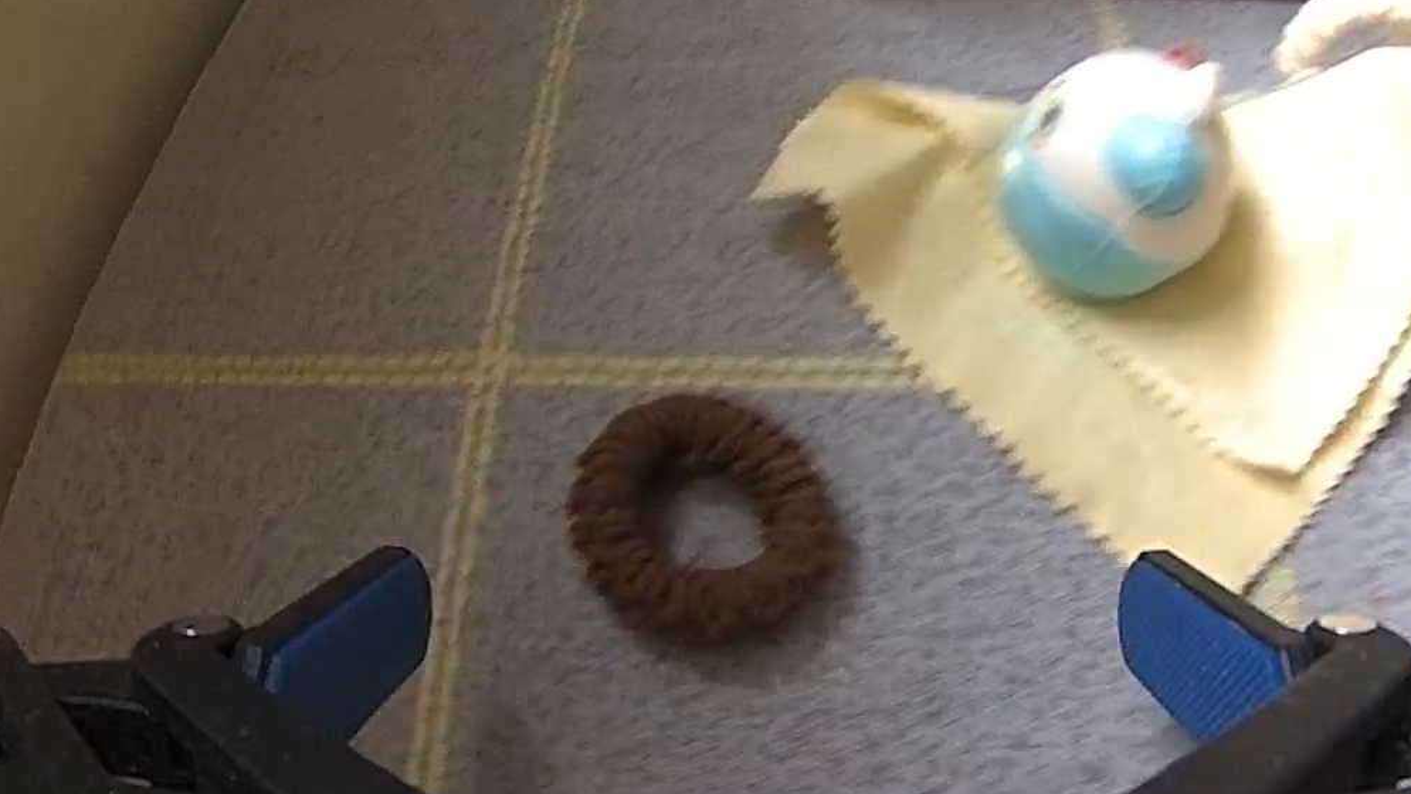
If this photo were flipped upside down, would the blue-and-white round plush toy appear below the brown hair scrunchie?
Answer: yes
If the brown hair scrunchie got shoved toward the blue-and-white round plush toy, would it move to the right from the camera's view?
Answer: yes
From the camera's viewpoint, would 'go right of the blue-and-white round plush toy' be a good hint for finding the brown hair scrunchie?
Answer: no
